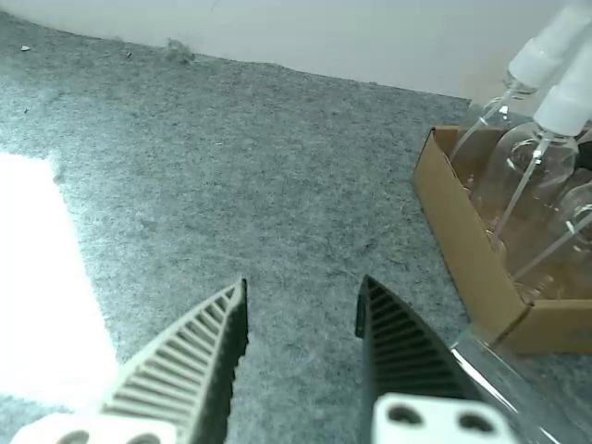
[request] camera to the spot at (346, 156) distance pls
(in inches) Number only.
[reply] 14.2
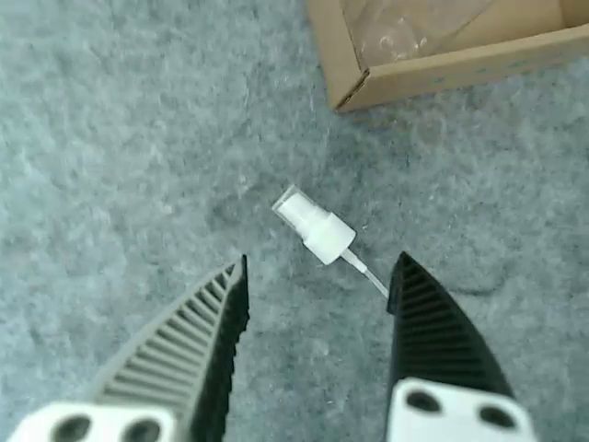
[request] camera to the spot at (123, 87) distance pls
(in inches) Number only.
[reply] 9.1
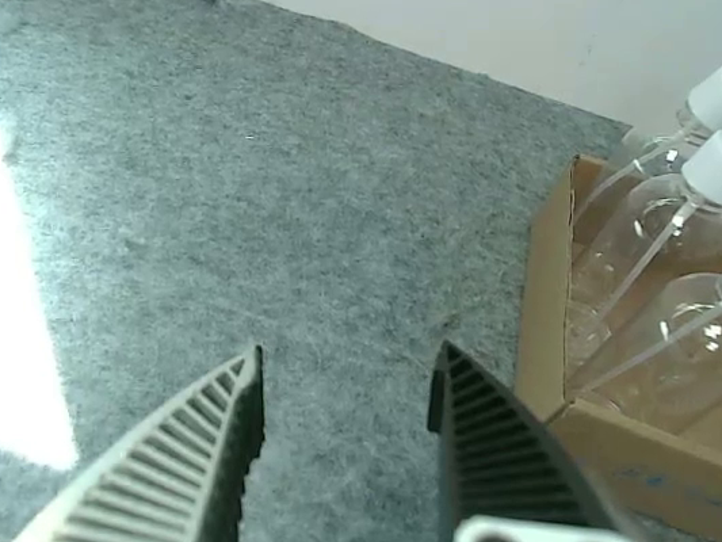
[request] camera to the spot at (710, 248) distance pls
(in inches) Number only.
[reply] 9.4
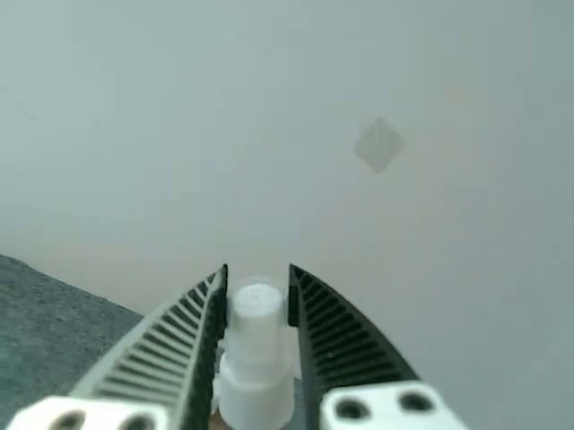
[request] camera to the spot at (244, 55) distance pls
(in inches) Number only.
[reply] 19.0
